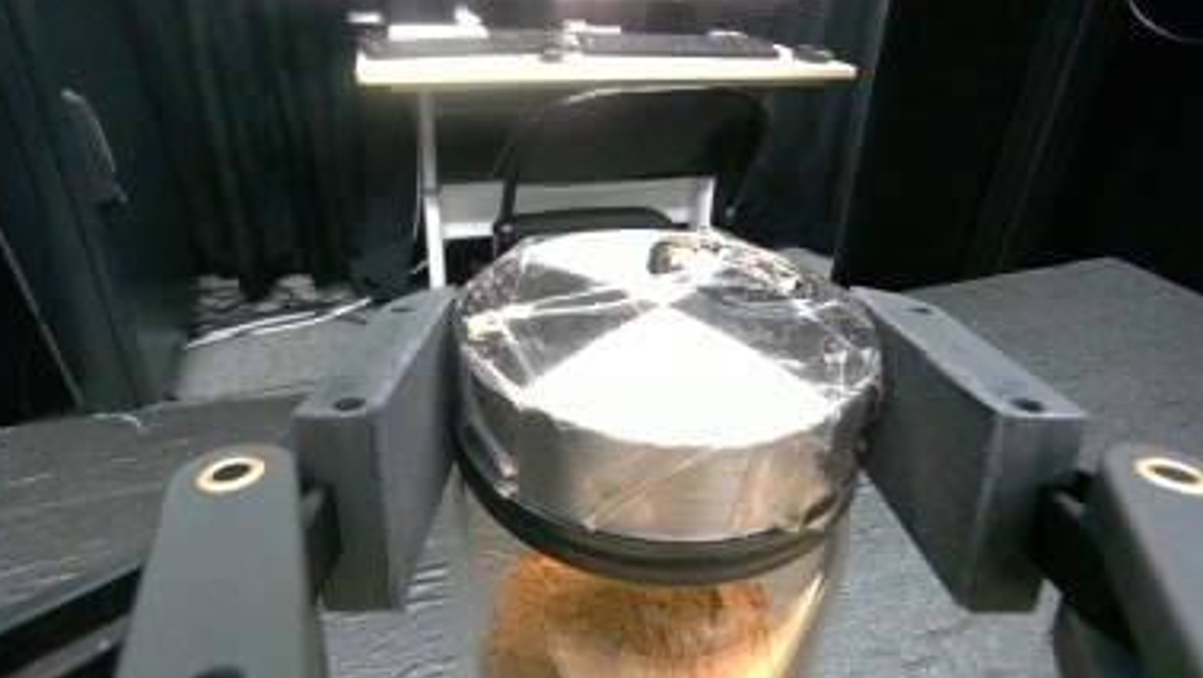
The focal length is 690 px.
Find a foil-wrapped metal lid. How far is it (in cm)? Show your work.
Pixel: (673, 364)
Edges: (466, 386), (876, 386)
Apparent size = 876 - 466 = 410 px
Actual size ≈ 4.9 cm
Distance from the camera = focal length · actual size / apparent size = 690 · 4.9 / 410 = 8.2 cm
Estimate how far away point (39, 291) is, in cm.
127.6
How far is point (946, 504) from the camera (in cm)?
7.7
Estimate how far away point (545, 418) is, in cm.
7.4
